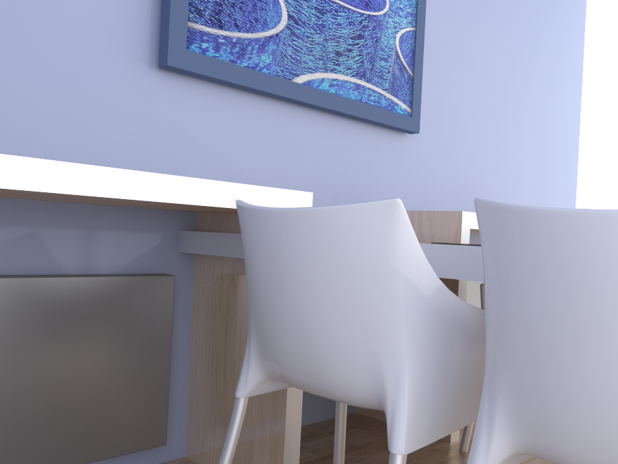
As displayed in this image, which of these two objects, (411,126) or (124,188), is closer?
(124,188)

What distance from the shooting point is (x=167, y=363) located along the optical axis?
1.79m

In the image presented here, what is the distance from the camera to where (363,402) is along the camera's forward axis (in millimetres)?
1101

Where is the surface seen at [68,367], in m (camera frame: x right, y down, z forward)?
(-0.62, 0.35, 1.58)

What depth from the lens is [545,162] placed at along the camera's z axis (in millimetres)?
3690

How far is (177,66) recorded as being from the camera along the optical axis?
179 cm

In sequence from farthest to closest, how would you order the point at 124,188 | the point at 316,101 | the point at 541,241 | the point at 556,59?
the point at 556,59 > the point at 316,101 > the point at 124,188 > the point at 541,241

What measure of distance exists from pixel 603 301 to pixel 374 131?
1.90 meters

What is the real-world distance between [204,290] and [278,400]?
45 cm

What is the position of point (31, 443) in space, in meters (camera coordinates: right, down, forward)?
(-0.69, 0.53, 1.52)

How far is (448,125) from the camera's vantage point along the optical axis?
293 cm

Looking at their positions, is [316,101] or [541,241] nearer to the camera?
[541,241]

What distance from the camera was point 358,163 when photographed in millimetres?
2474

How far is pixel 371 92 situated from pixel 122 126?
105cm

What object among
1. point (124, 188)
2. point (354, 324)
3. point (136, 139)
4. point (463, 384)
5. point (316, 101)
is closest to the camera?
point (354, 324)

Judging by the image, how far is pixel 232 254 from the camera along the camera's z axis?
1698 mm

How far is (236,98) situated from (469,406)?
129 centimetres

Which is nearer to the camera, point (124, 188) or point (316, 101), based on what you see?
point (124, 188)

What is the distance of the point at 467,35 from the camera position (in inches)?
119

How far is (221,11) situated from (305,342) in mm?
1206

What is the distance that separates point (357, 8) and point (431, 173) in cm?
86

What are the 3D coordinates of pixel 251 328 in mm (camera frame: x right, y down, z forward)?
(-121, 204, 1290)

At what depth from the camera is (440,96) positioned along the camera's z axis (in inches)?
113
